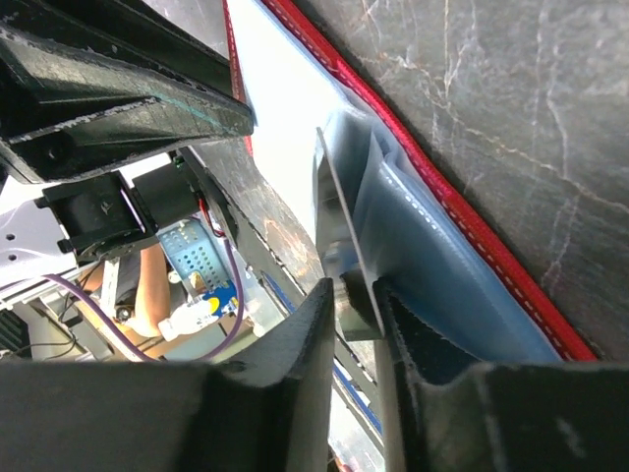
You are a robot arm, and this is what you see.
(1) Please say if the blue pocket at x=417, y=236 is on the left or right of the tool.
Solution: Right.
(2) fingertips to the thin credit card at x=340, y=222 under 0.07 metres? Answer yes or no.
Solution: Yes.
